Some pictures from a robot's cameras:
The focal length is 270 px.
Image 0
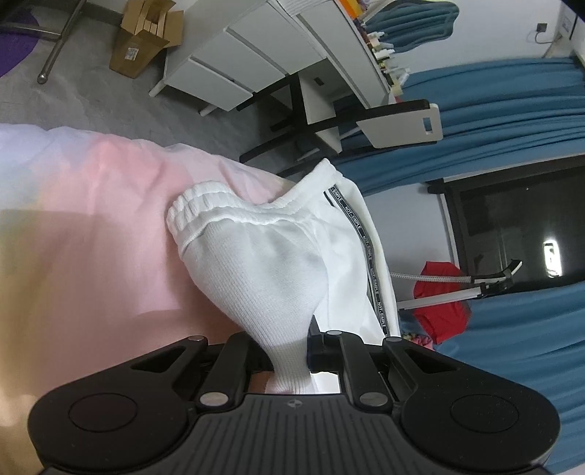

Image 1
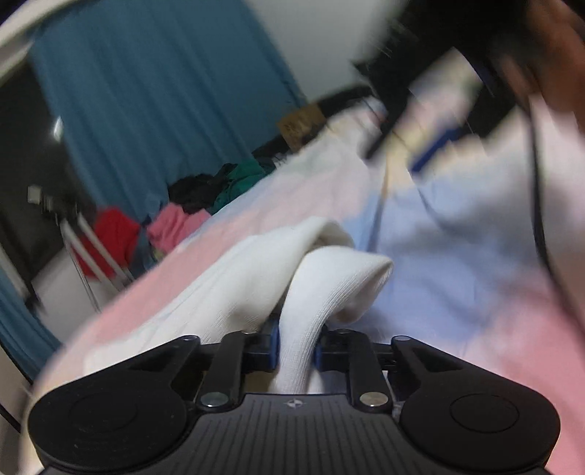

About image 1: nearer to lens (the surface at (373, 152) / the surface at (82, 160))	The surface at (373, 152)
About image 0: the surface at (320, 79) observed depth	1.40 m
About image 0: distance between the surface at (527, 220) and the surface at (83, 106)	2.39 m
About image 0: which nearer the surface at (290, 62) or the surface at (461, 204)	The surface at (290, 62)
